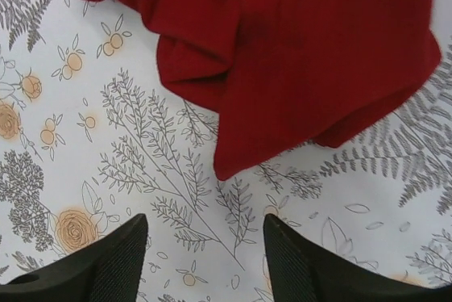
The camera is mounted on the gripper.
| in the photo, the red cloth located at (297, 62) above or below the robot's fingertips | above |
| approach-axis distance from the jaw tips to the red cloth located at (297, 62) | 5.9 cm |
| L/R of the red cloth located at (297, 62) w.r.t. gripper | right |
